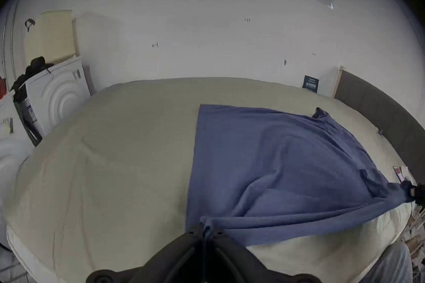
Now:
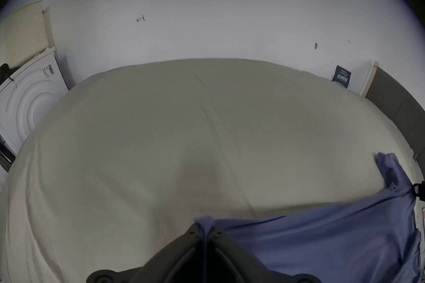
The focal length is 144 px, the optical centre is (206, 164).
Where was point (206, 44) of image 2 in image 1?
[202, 66]
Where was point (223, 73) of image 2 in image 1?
[214, 85]
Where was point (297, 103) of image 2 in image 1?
[259, 97]
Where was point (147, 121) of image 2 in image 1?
[174, 104]
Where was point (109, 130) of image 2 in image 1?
[151, 107]
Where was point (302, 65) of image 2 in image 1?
[275, 78]
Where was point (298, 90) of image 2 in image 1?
[263, 92]
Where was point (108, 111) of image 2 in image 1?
[145, 101]
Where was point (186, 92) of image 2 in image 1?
[193, 94]
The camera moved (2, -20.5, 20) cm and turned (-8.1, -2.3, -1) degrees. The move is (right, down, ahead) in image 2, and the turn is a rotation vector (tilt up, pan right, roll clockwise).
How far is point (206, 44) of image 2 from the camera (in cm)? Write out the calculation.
In image 1: (202, 66)
Lens distortion: too large to triangulate
Depth by eye ≈ 57.7 cm
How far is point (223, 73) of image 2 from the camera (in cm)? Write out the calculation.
In image 1: (214, 85)
Lens distortion: too large to triangulate
Depth by eye ≈ 41.8 cm
